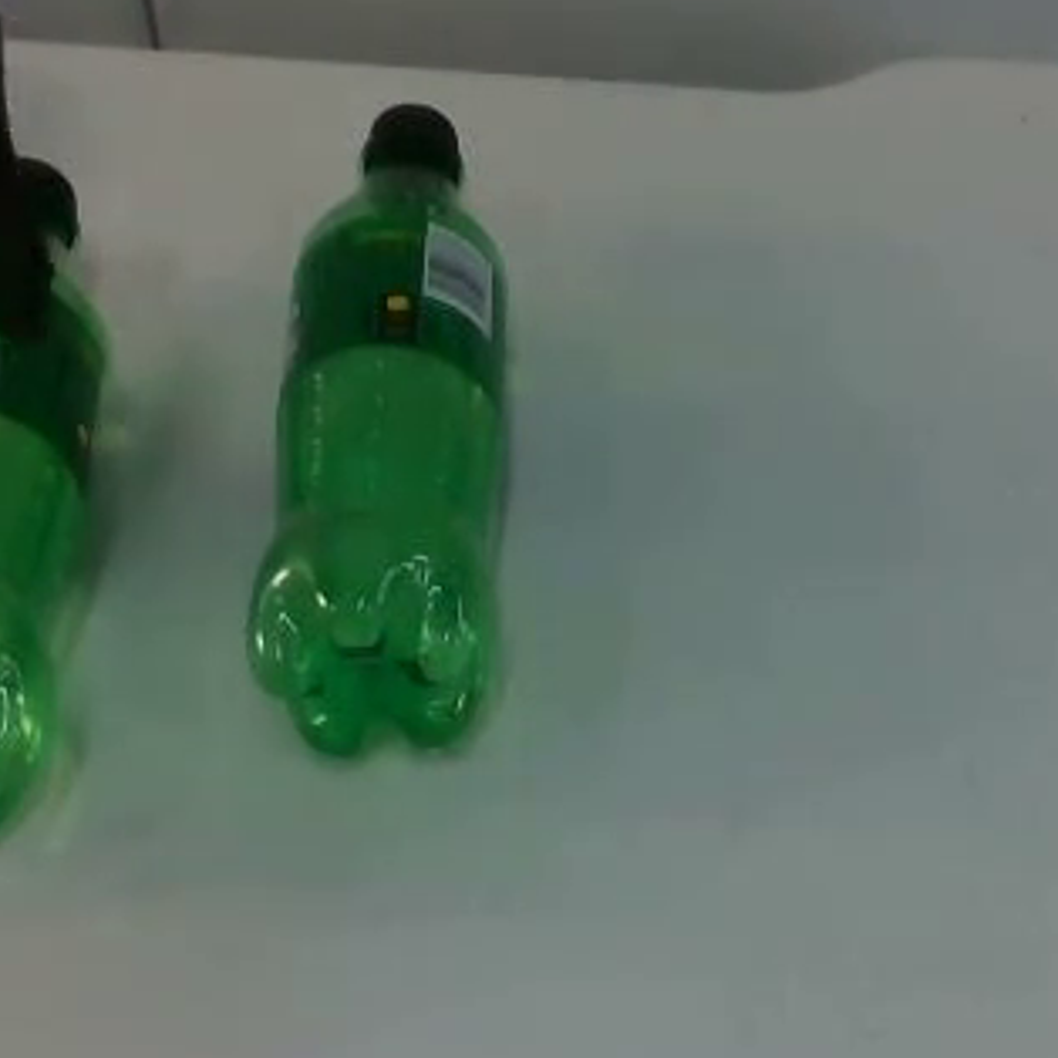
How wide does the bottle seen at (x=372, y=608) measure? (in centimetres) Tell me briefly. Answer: About 5.9 cm, judging by the image.
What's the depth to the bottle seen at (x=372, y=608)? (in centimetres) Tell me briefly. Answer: It's roughly 48.9 cm from the lens.
